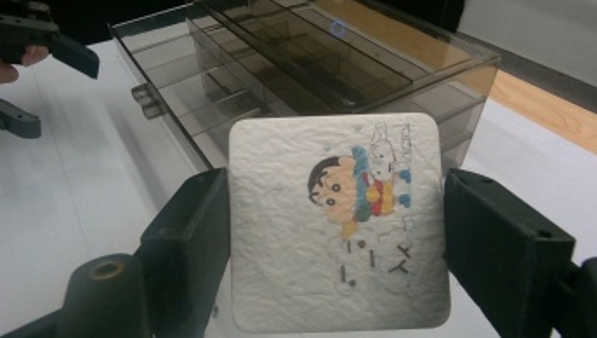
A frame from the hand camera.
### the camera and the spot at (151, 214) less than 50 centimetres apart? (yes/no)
Yes.

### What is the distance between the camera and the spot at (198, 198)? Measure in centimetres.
Roughly 8.1 centimetres.

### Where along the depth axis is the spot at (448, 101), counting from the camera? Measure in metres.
Roughly 0.241 metres.

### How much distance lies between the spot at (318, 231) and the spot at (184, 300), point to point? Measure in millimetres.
Roughly 36 millimetres.

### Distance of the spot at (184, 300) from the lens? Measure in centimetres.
Roughly 6.9 centimetres.

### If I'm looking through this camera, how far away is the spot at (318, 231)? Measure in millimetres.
Roughly 93 millimetres.

